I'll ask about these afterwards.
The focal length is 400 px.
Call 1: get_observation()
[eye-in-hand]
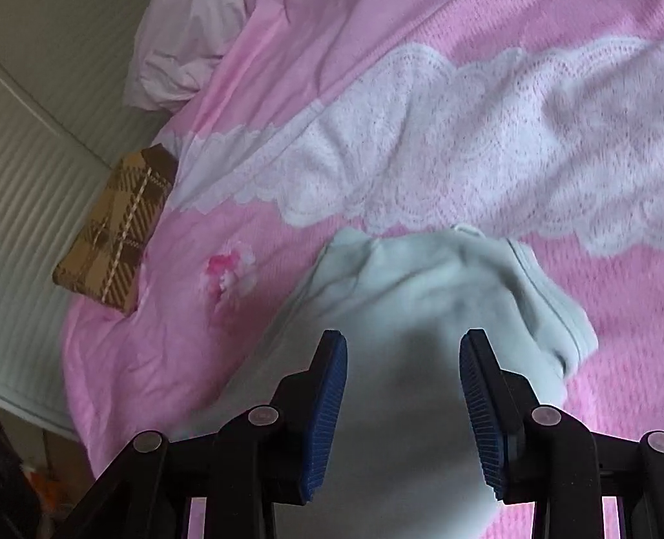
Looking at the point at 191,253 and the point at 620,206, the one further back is the point at 191,253.
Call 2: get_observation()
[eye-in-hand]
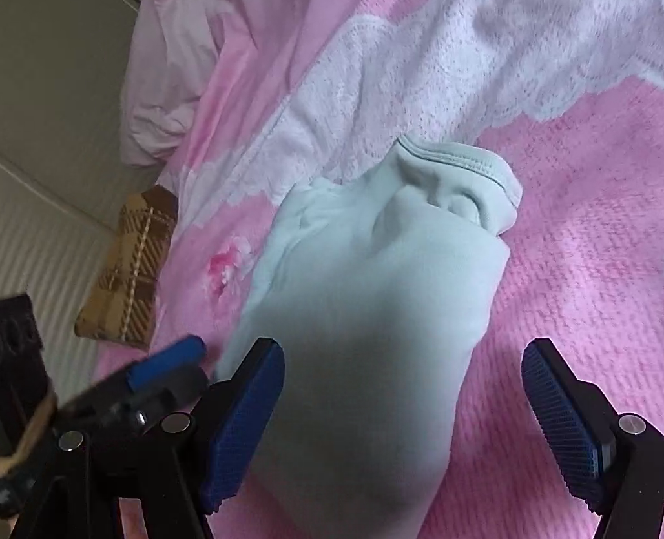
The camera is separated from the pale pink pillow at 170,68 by 59.1 cm.
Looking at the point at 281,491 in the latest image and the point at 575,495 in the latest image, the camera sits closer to the point at 575,495 in the latest image.
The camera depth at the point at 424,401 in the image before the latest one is 15.6 cm.
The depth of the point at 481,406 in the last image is 13.0 cm.
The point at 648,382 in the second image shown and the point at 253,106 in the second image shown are 47.6 cm apart.
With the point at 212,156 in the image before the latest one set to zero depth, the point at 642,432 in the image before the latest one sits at -38.3 cm.
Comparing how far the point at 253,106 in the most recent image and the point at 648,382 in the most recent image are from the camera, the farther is the point at 253,106 in the most recent image.
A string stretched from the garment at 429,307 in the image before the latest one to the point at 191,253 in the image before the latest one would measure 27.4 cm.
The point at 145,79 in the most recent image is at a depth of 61.4 cm.
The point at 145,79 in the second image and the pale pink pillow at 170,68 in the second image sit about 6.7 cm from each other.
